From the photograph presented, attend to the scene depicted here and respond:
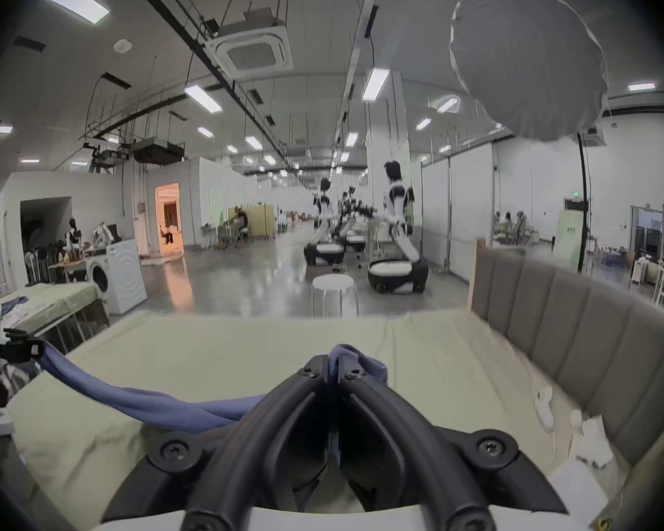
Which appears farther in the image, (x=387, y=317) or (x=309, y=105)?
(x=309, y=105)

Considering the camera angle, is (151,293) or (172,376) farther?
(151,293)

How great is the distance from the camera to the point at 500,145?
593.5cm

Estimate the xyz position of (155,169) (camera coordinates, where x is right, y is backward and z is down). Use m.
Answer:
(-6.161, -5.712, -3.339)

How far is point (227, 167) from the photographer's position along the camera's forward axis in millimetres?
7254

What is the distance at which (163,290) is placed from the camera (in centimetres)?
290.7

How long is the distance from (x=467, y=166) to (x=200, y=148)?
8.84 metres

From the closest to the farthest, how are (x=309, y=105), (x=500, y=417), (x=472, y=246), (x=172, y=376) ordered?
(x=500, y=417)
(x=172, y=376)
(x=472, y=246)
(x=309, y=105)

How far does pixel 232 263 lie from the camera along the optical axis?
464.8 centimetres

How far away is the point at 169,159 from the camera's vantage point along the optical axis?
5.42 metres

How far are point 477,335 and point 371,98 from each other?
4.87 m

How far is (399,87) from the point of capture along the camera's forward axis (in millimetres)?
4977

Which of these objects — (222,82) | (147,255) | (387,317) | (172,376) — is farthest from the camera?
(147,255)

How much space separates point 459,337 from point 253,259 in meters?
4.87

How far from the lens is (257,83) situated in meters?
5.06

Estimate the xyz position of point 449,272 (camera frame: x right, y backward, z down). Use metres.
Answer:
(1.842, -3.184, 0.111)

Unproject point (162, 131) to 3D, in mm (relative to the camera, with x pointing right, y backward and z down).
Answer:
(-5937, -5367, -4713)

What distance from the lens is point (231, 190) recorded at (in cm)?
744.5

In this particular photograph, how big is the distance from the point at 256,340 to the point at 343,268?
9.651 feet

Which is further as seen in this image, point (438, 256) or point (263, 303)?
point (438, 256)

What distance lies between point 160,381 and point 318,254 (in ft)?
11.28

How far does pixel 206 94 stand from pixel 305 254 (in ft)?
12.10

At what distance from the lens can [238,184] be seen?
744.1 centimetres
